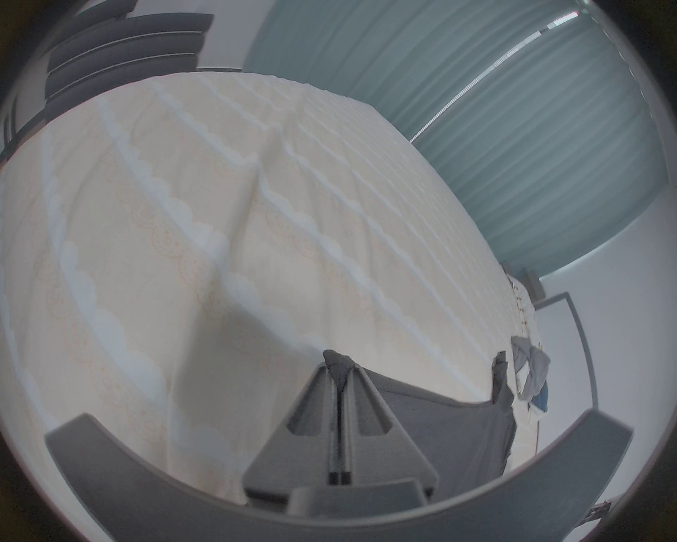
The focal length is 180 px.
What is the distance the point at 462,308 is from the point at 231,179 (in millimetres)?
372

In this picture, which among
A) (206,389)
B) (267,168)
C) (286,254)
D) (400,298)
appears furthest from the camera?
(400,298)

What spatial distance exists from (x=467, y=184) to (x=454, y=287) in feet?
4.240

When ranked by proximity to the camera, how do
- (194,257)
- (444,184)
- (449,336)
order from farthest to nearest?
(444,184), (449,336), (194,257)

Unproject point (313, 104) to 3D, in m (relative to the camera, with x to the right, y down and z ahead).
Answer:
(-0.052, -0.370, 0.317)

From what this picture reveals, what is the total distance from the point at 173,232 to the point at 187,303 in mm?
48

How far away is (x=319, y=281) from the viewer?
5.41 inches

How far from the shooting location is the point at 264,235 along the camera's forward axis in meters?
0.127

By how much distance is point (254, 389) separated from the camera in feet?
0.275

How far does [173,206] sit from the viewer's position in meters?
0.094

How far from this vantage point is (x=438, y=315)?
220mm

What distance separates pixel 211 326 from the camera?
84mm

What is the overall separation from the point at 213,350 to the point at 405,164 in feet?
1.913

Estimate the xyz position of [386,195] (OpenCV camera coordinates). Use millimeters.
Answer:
(81, -123, 279)

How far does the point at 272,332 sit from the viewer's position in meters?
0.103

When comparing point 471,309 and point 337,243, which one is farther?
point 471,309

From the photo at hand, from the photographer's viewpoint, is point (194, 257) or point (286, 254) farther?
point (286, 254)

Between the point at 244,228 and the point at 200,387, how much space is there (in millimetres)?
102

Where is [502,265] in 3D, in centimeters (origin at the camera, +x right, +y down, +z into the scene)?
(153.0, -5.2, 133.2)

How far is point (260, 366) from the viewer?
3.58 inches

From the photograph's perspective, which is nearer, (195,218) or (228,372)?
(228,372)

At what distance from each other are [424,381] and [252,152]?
290 mm

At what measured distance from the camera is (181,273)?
0.085 m
